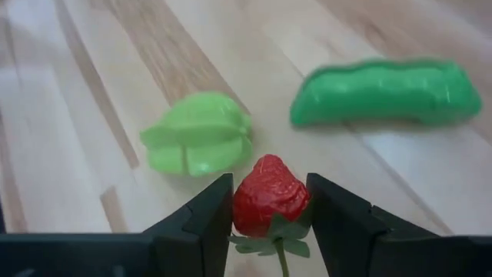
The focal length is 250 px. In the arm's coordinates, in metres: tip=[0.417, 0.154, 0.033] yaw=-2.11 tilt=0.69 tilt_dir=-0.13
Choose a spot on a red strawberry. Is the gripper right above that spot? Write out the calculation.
Red strawberry: pixel (270, 193)
Spot straight below the gripper: (271, 182)
Error right in the picture ≈ 0.004 m
Error up in the picture ≈ -0.005 m
Picture right, in the arm's axes = (cos(yaw), sin(yaw)) = (cos(-2.11), sin(-2.11)) = (-0.513, -0.858)
Picture up, in the arm's axes = (-sin(yaw), cos(yaw)) = (0.858, -0.513)
Move = error right * picture right + error up * picture up = 0.004 * (-0.513, -0.858) + (-0.005) * (0.858, -0.513) = (-0.006, -0.001) m
Target = tip + move = (0.417, 0.154) + (-0.006, -0.001) = (0.411, 0.153) m
Distance to move = sqrt((-0.006)^2 + (-0.001)^2) = 0.006 m
Lined up (within 0.02 m)? 0.006 < 0.02, so yes
